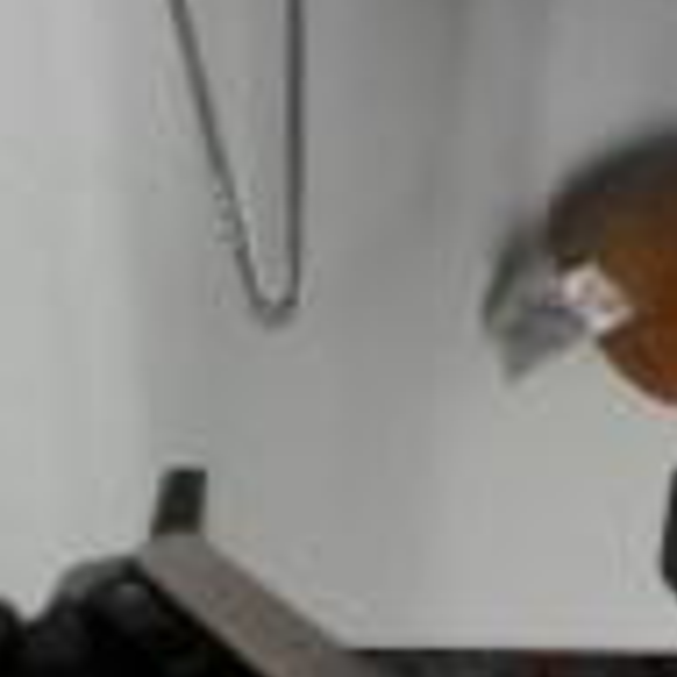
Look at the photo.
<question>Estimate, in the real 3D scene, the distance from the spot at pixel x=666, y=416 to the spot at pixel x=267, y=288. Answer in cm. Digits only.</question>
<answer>20.0</answer>
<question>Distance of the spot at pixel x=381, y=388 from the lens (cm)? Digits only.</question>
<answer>41.8</answer>
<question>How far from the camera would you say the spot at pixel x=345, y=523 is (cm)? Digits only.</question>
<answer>44.4</answer>
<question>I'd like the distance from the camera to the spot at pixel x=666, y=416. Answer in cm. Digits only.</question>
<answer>42.5</answer>
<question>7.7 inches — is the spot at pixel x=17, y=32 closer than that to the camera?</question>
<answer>No</answer>
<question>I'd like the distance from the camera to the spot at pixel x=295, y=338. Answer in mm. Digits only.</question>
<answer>409</answer>
